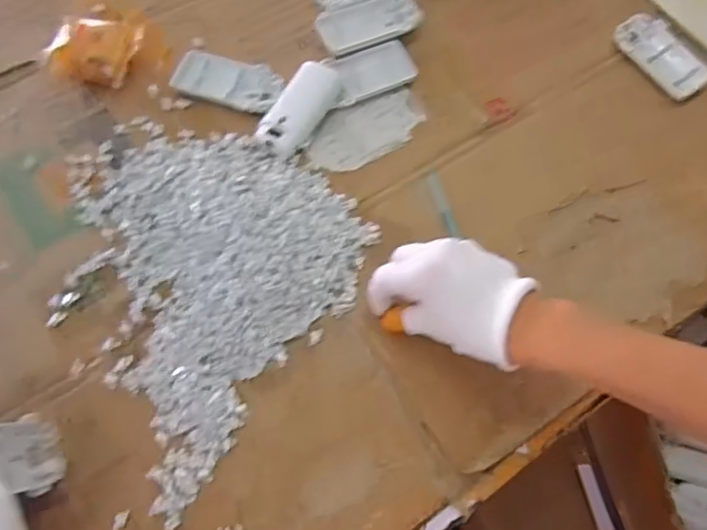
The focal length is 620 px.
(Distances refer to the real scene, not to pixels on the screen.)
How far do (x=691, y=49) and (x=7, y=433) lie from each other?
0.672m

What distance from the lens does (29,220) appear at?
1.697 feet

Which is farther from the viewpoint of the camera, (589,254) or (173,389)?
(589,254)

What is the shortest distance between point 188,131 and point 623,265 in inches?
15.39

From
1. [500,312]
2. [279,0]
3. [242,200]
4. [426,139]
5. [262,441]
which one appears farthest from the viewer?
[279,0]

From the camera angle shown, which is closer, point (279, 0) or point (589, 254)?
point (589, 254)

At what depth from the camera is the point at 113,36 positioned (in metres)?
0.572

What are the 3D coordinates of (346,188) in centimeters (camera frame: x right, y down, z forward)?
(-0.7, -6.5, 53.8)

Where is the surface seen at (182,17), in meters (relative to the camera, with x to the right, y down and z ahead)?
(-0.164, -0.234, 0.612)

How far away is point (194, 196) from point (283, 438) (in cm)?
20.5

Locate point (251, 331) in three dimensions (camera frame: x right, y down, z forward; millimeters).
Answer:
(-77, 51, 465)

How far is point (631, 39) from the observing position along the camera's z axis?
598 mm

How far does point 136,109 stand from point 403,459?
38.1cm

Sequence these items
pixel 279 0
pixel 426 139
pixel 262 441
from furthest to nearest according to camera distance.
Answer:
pixel 279 0, pixel 426 139, pixel 262 441

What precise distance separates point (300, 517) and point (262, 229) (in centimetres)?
21.5

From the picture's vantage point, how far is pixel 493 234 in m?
0.517

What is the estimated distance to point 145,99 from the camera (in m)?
0.568

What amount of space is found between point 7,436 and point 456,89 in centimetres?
46.5

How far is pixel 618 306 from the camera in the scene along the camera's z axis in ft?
1.637

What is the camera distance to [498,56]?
2.020ft

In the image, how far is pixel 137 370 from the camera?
461 millimetres

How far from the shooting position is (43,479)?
1.365 feet
